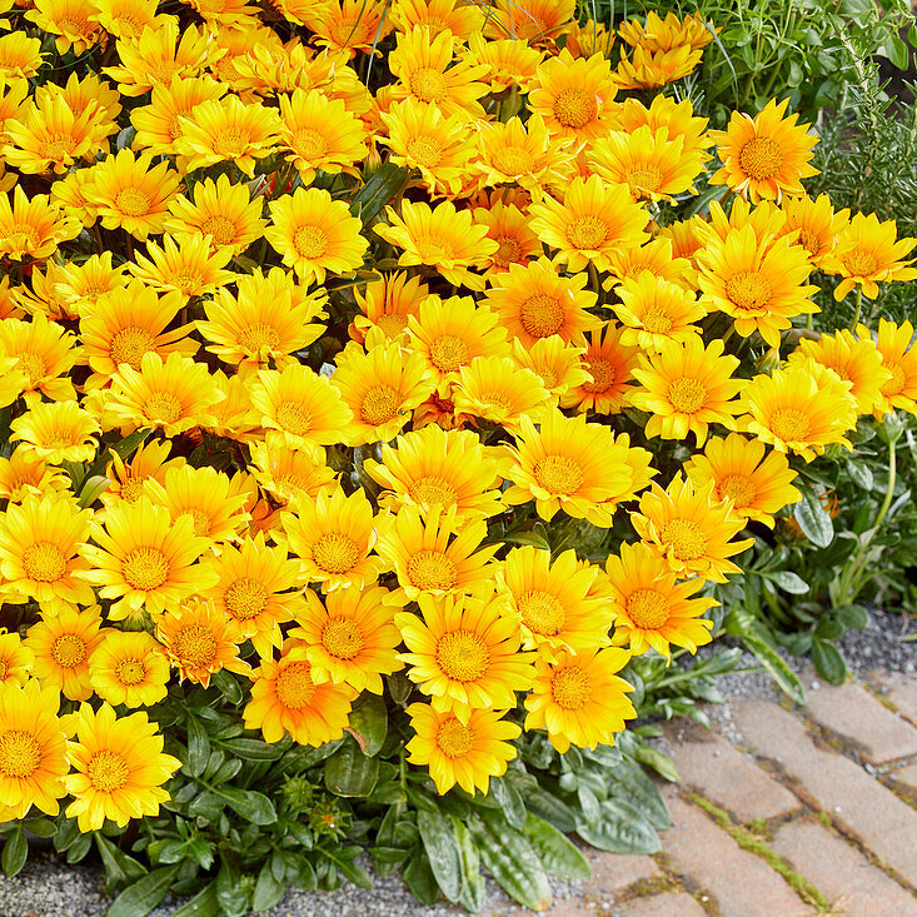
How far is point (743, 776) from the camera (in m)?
2.262
